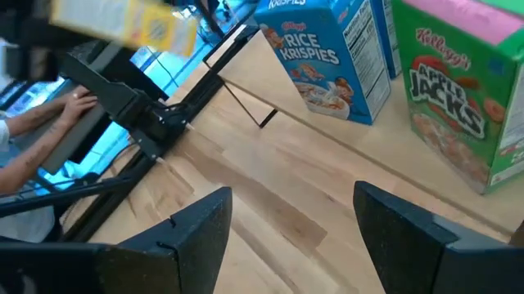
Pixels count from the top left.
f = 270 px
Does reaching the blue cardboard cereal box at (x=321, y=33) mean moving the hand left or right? Right
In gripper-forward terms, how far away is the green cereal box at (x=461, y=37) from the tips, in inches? 0.8 inches
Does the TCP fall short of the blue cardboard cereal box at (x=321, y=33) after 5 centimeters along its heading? Yes
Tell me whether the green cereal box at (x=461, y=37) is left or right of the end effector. Right
